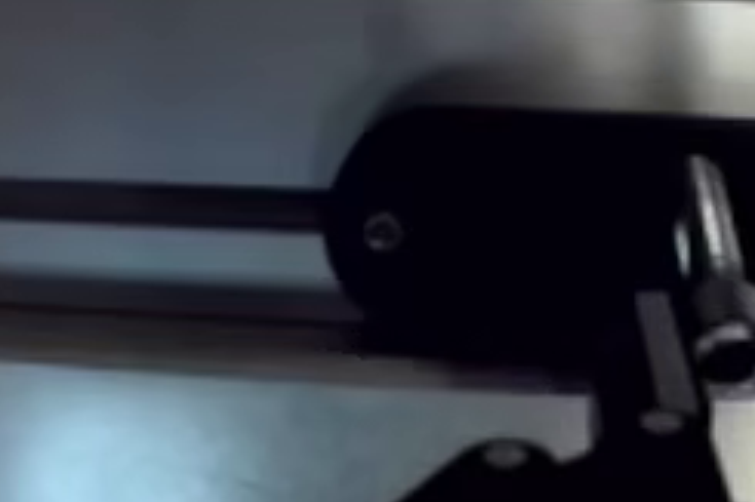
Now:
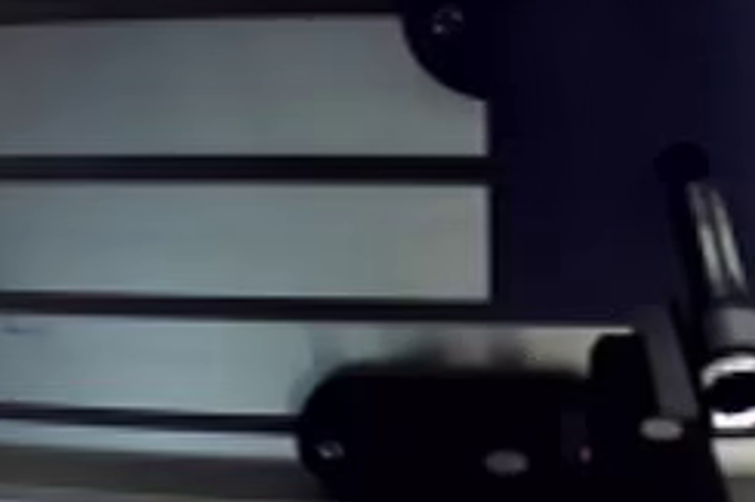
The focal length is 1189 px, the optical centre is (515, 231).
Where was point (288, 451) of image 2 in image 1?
[308, 261]
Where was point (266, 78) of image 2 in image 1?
out of view
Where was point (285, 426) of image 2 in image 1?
[304, 216]
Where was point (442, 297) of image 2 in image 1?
out of view
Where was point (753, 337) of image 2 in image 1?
moved
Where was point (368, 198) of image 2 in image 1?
out of view
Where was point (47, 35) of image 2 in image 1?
out of view
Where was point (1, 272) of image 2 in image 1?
out of view
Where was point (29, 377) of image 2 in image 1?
out of view
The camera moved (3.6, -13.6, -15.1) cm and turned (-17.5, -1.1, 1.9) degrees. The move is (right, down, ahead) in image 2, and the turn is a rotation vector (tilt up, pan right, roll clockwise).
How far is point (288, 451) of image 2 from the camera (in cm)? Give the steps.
Same point in image 1: (308, 261)
Lens distortion: small
Without the rotation = (308, 261) rotated by (17.5, 1.1, -1.9) degrees = (319, -104)
Shift in y = -104 - 451 = -555 px
Pixels from centre = -104 - 231 = -335 px
Depth = (focal length · move down - pixels from centre · move ahead) / shift = (1189 · (-13.6) - (-335) · (-15.1)) / (-555) = (-16170.4 - 5058.5) / (-555) = -21228.9 / (-555) = 38.3 cm
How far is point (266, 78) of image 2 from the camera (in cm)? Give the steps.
Same point in image 1: out of view, so can't triangulate
Depth ≈ 29.5 cm
